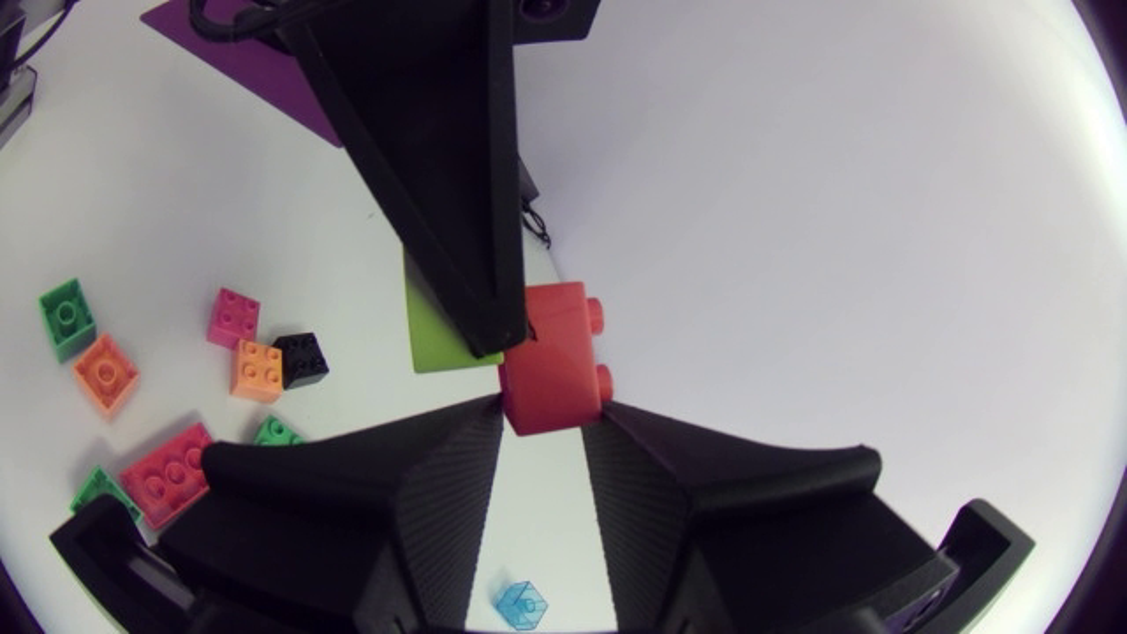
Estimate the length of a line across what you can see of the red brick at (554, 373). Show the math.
Real span ≈ 3.6 cm
Opposite edges: (542, 284), (562, 429)
Span in pixels = √((562 - 542)² + (429 - 284)²) = 146 px
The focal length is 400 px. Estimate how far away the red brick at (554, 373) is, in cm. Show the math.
Depth = focal length · real span / span in pixels = 400 · 3.6 / 146 = 9.9 cm
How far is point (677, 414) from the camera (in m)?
0.639
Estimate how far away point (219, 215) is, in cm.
22.8
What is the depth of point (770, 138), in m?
0.686
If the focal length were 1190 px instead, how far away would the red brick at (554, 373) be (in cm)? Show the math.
Depth = focal length · real span / span in pixels = 1190 · 3.6 / 146 = 29.3 cm
